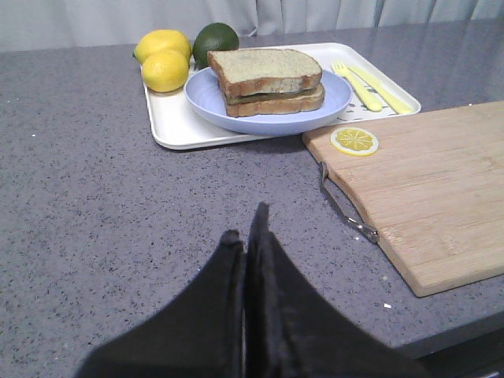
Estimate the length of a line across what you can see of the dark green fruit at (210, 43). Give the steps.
Actual size ~ 7.6 cm
Edge pixels: (193, 54), (233, 30)
Apparent size = sqrt((233 - 193)**2 + (54 - 30)**2) = 47 px
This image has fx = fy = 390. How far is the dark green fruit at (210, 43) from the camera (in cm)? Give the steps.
Depth = focal length * actual size / apparent size = 390 * 7.6 / 47 = 63.1 cm
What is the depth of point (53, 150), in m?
0.459
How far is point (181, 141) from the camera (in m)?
0.477
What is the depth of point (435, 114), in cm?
53.1
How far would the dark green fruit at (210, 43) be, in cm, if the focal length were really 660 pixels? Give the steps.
Depth = focal length * actual size / apparent size = 660 * 7.6 / 47 = 106.7 cm
